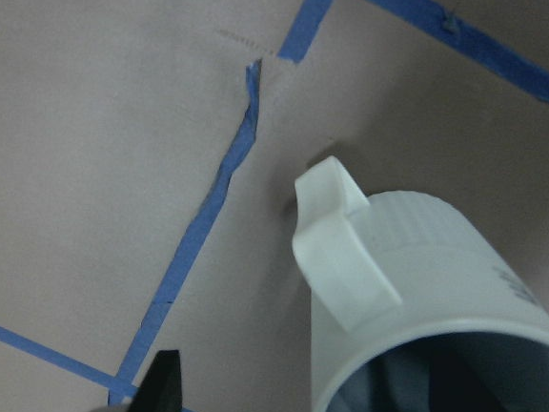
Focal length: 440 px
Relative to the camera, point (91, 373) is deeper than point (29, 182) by 1.7 inches.
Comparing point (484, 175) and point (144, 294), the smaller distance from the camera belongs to point (484, 175).
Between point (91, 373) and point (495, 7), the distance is 10.3 inches.
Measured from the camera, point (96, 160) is 7.7 inches away.
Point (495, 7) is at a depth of 6.4 inches.
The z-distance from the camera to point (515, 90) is 6.8 inches.
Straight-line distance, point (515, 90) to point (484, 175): 1.4 inches.
